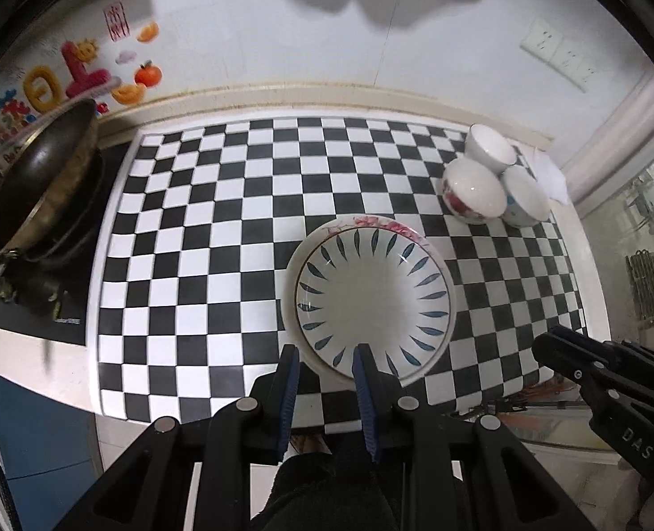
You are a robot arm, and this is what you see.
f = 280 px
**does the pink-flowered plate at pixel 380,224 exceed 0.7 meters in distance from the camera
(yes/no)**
No.

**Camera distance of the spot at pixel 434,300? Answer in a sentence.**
Relative to the camera, the spot at pixel 434,300 sits at a depth of 31.6 centimeters.

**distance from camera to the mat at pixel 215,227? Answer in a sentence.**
Seen from the camera, the mat at pixel 215,227 lies at a depth of 36.4 centimeters.

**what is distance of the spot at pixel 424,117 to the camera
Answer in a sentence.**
Seen from the camera, the spot at pixel 424,117 lies at a depth of 50.9 centimeters.

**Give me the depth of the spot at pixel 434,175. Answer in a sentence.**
In this image, the depth of the spot at pixel 434,175 is roughly 44.2 centimeters.

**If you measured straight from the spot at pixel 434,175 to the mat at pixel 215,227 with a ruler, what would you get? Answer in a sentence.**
The distance separating the spot at pixel 434,175 and the mat at pixel 215,227 is roughly 37.5 centimeters.

